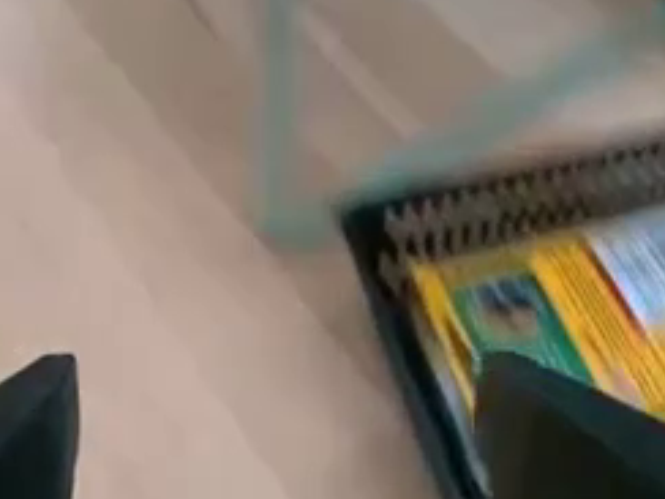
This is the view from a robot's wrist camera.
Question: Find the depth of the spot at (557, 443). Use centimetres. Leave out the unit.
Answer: 9.2

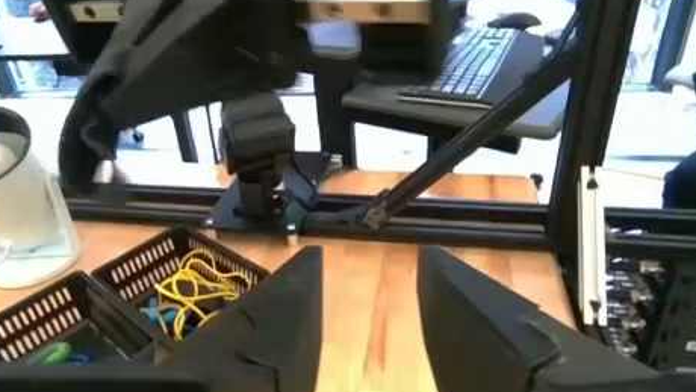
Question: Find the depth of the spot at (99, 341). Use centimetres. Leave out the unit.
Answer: 47.4

